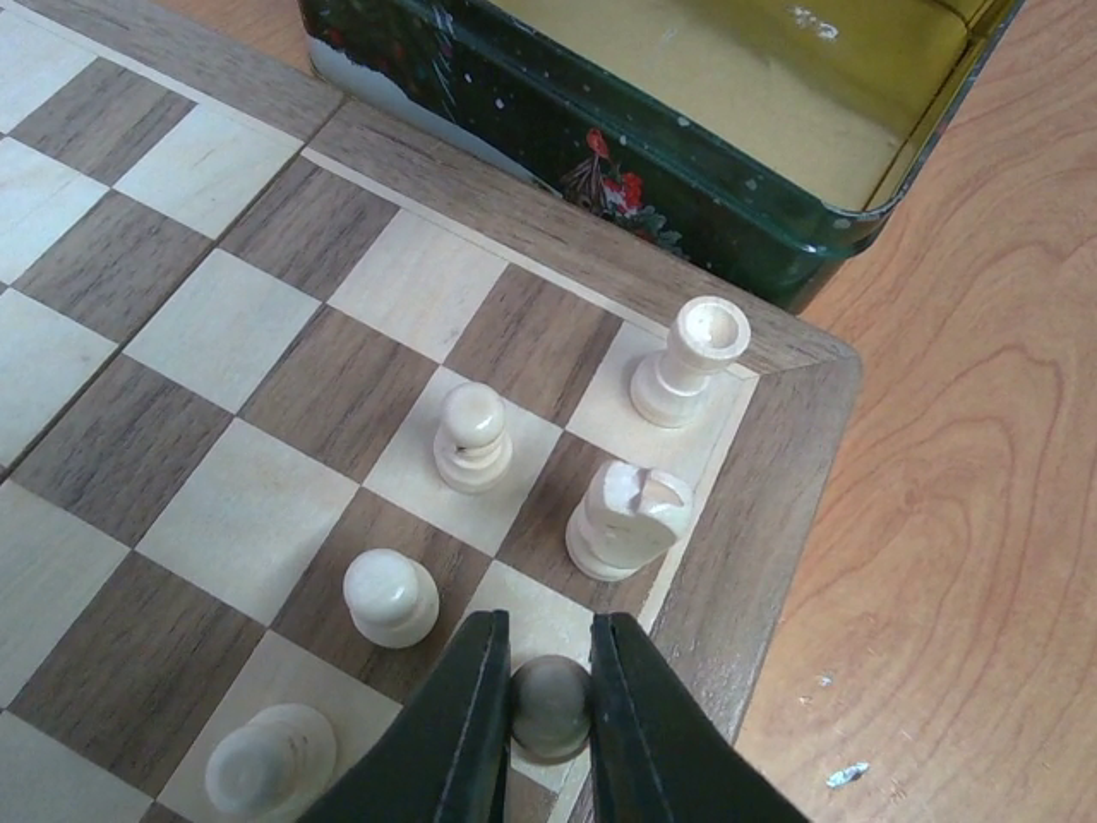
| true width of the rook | 1.1 centimeters |
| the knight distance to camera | 9.9 centimeters |
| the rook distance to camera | 12.2 centimeters |
